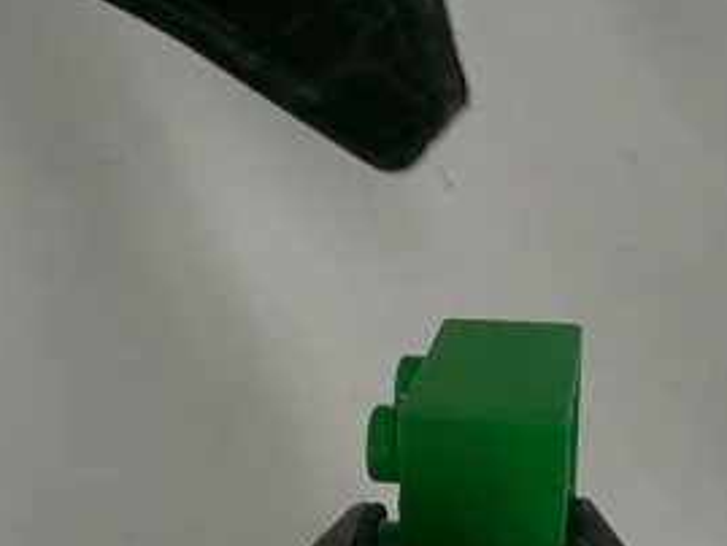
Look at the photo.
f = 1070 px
camera depth of pixel (514,177) - 37.0 centimeters
est. distance pixel (477,528) to pixel (274,474) - 23.3 centimeters
estimated depth of pixel (306,412) - 35.2 centimeters
pixel (477,528) range from camera - 12.0 centimeters
pixel (609,6) depth from viewpoint - 38.7 centimeters
camera depth of pixel (274,474) - 34.6 centimeters
pixel (214,314) depth - 36.9 centimeters
depth to pixel (144,390) - 36.4 centimeters
